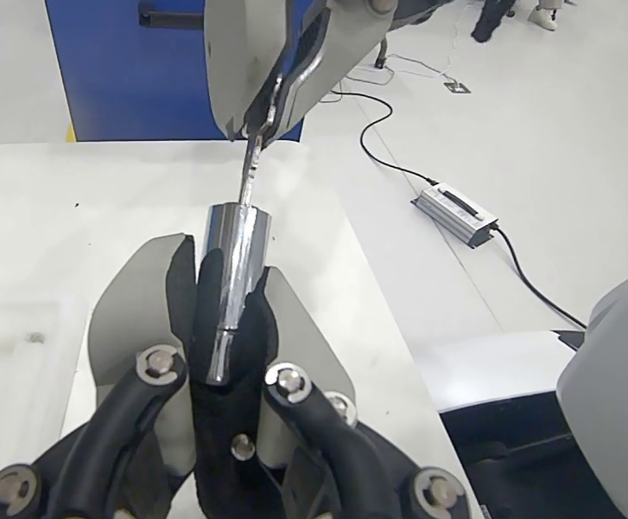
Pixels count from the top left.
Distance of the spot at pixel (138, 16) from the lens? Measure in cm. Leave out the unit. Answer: 56.3
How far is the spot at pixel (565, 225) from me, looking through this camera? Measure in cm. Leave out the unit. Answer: 181.8
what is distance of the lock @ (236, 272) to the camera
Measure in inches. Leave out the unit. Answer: 4.3
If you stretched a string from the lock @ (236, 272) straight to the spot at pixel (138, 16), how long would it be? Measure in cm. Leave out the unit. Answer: 61.9
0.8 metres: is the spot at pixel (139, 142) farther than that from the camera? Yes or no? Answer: no
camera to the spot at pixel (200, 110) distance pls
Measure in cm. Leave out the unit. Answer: 67.8
